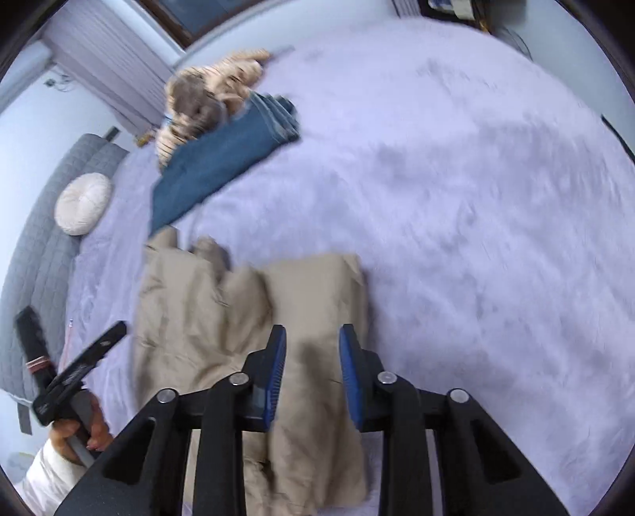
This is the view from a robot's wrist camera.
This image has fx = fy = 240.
- The spot at pixel (140, 313) is how far from the camera?
Options: 40.8 cm | 24.5 cm | 67.7 cm | 14.8 cm
- 24.5 cm
- Measured from the camera, is the spot at pixel (472, 220) farther than the spot at pixel (453, 145)?
Options: No | Yes
- No
- Give the depth of the spot at pixel (149, 92) relative to the camera.
Options: 172.9 cm | 75.1 cm | 113.9 cm | 49.5 cm
- 113.9 cm
- Along the viewing direction, how far away is the spot at pixel (181, 331)?
Options: 49.6 cm | 31.6 cm | 20.1 cm | 12.8 cm
- 20.1 cm
